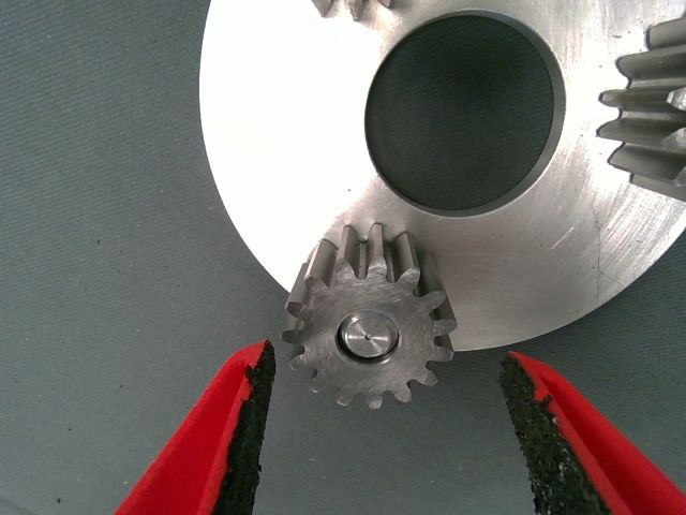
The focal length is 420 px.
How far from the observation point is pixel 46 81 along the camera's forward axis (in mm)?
112

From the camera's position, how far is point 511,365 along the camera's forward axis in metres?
0.098

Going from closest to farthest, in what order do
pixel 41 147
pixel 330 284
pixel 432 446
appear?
pixel 330 284
pixel 41 147
pixel 432 446

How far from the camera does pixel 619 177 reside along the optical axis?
0.346 ft

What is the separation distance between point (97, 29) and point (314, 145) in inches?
2.51

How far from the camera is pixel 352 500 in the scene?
165mm

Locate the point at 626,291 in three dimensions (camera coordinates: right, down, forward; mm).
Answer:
(84, 9, 126)

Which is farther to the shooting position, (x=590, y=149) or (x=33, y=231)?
(x=33, y=231)

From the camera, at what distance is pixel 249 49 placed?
0.327 feet

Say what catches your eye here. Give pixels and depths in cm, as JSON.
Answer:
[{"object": "small silvery-grey spur gear", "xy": [370, 315], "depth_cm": 9.8}]

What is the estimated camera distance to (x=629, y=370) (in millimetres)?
137

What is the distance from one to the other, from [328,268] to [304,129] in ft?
0.119

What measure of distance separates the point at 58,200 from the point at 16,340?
5.7cm

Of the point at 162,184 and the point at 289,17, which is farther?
the point at 162,184

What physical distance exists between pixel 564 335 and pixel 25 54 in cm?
17.5

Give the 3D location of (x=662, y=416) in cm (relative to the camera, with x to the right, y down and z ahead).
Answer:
(10.9, 5.4, 14.4)

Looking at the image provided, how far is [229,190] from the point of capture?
0.113m

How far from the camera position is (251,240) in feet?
0.387
